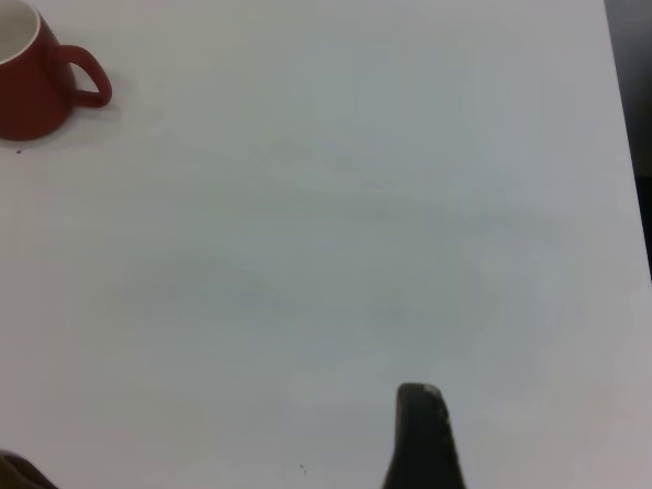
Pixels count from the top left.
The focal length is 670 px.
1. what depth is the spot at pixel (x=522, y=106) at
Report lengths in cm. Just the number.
60.7
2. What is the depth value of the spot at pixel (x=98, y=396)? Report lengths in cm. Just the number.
46.8
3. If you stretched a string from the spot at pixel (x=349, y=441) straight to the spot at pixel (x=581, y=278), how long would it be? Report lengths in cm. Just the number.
22.1
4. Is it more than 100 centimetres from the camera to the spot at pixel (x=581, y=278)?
No.
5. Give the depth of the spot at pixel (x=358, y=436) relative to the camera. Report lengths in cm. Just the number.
46.0
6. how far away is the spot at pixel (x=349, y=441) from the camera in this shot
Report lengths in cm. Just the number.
45.8
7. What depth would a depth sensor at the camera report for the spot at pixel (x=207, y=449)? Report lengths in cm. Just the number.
45.3
